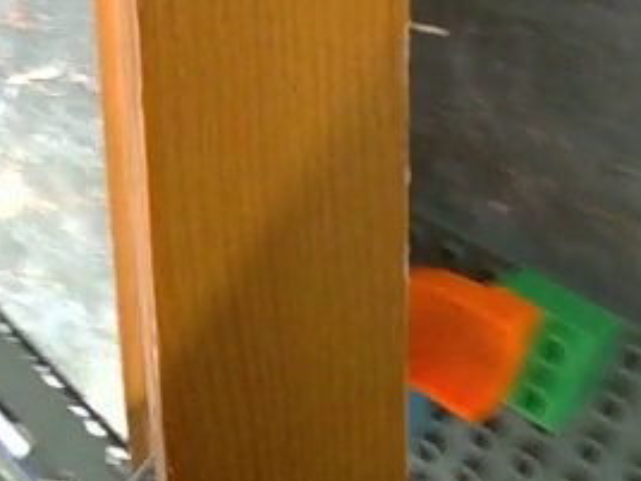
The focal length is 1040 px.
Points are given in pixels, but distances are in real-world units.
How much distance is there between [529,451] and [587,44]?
123 millimetres

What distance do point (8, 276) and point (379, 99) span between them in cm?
43.1

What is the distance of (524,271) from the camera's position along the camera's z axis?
31.5cm

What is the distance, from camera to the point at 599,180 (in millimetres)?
300

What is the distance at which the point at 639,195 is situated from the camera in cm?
29.3

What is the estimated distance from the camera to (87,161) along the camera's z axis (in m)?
0.436

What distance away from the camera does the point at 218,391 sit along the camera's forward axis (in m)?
0.085

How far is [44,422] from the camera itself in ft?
1.595

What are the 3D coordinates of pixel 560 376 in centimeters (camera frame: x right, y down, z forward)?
(6.8, 3.9, 29.1)

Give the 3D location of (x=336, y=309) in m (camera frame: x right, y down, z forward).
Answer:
(0.001, 0.006, 0.085)

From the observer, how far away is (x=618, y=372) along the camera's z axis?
29.7cm

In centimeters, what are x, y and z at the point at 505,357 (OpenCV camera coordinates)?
(5.0, 3.2, 28.1)

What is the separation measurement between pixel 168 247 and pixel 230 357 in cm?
1.0

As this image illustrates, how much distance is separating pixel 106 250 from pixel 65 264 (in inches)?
1.17

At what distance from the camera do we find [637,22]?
0.287 m

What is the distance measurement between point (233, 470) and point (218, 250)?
0.062 feet

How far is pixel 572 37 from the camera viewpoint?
0.980ft
